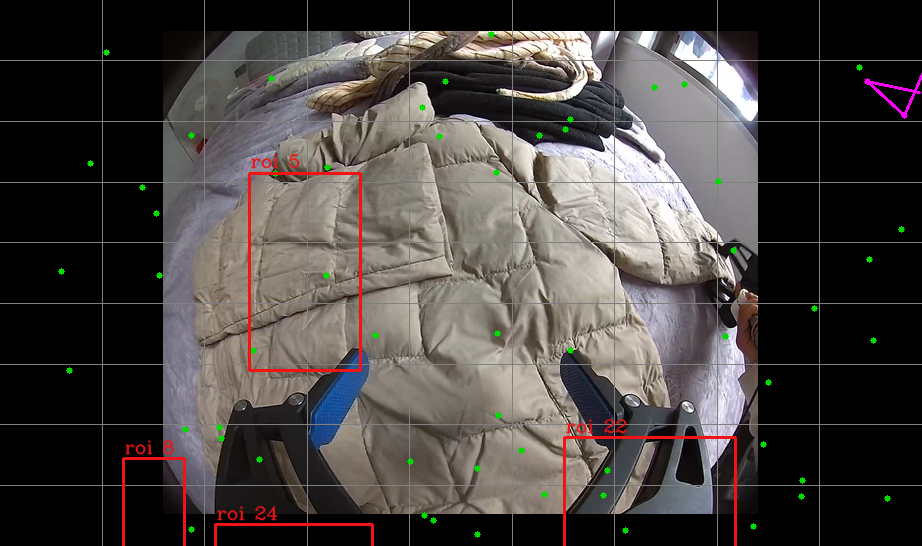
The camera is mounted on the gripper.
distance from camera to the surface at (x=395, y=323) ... 6.4 inches
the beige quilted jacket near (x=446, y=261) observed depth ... 7.1 inches
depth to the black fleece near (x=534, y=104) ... 10.5 inches
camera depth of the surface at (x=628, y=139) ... 12.5 inches
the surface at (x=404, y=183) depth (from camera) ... 7.2 inches
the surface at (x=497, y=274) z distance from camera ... 7.1 inches
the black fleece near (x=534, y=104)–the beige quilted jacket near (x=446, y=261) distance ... 12.1 inches
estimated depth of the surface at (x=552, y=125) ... 11.1 inches
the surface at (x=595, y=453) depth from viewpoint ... 5.1 inches
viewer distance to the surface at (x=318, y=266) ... 6.3 inches
